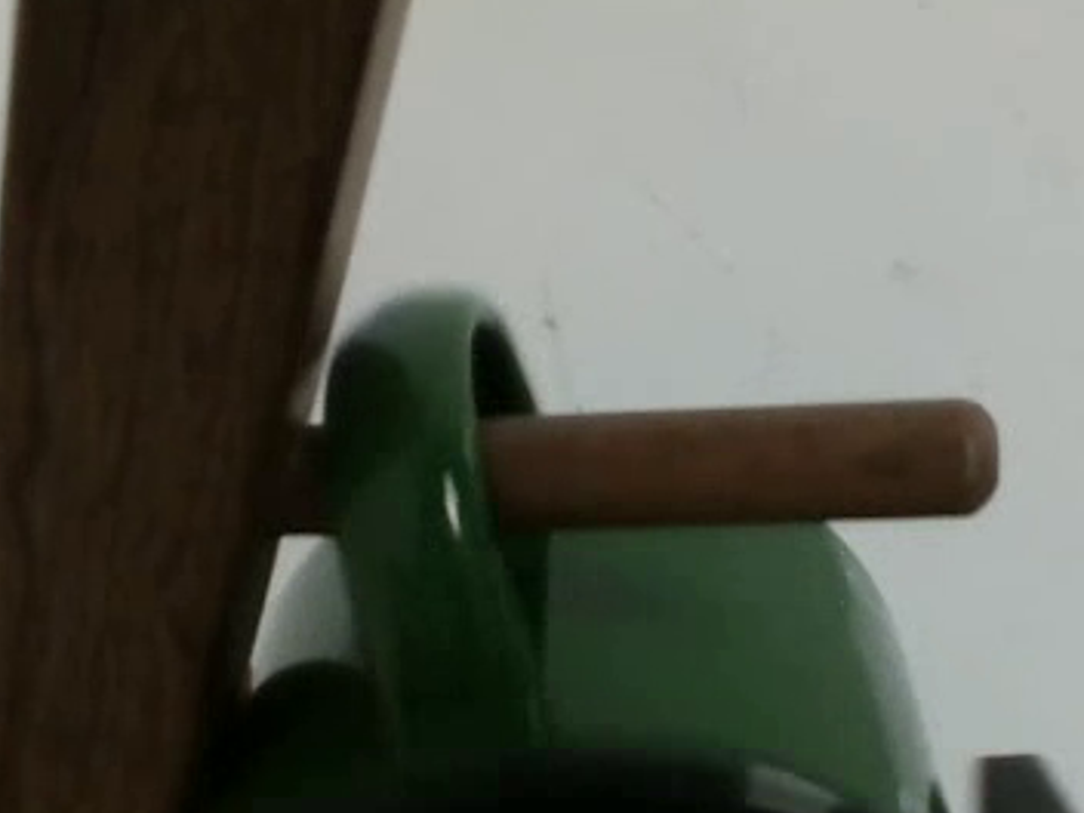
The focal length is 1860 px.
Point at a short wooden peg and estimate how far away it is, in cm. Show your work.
Location: (743, 463)
Opposite edges: (489, 477), (1000, 456)
Size in pixels = √((1000 − 489)² + (477 − 456)²) = 511 px
True size ≈ 4.5 cm
Distance from the camera = focal length × true size ÷ size in pixels = 1860 × 4.5 ÷ 511 = 16.4 cm
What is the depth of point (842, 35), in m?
0.510
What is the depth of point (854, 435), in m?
0.152
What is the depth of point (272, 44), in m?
0.129
